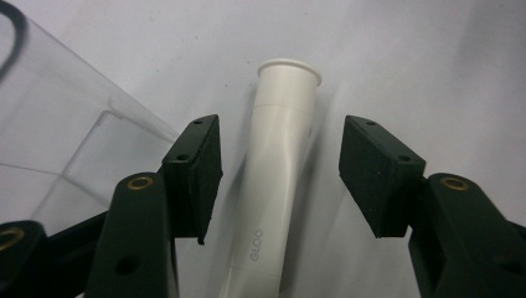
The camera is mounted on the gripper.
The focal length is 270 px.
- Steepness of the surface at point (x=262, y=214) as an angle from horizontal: 5 deg
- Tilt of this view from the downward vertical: 14 deg
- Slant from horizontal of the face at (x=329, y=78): 0 deg
